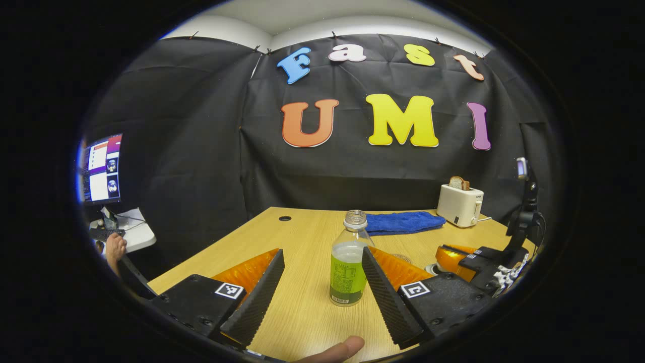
farther of the bottle near (349, 259) and point (378, 217)	Point (378, 217)
point (322, 116) camera distance	69.6 cm
estimated 3D distance, the bottle near (349, 259) to point (426, 192)	63.3 cm
direct distance point (255, 230)–point (322, 116)	61.8 cm
point (255, 230) distance to camera	49.1 cm
point (216, 147) camera range	64.2 cm
